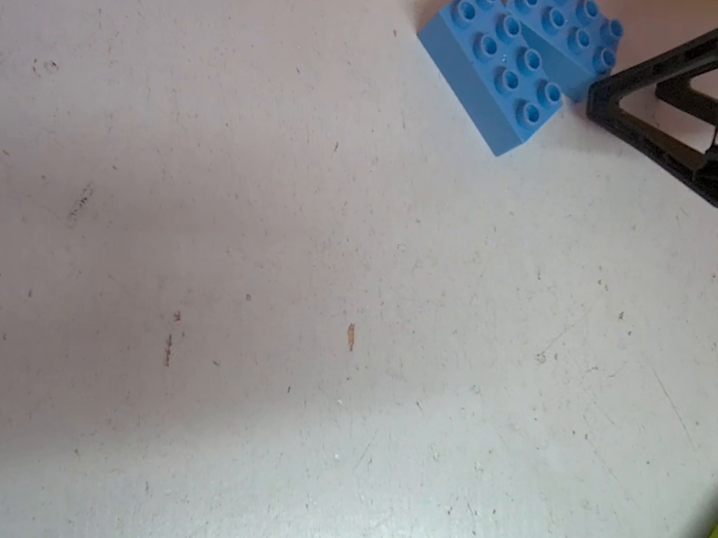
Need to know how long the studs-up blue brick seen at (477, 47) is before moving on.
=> 0.061 meters
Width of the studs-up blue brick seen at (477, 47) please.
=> 0.037 meters
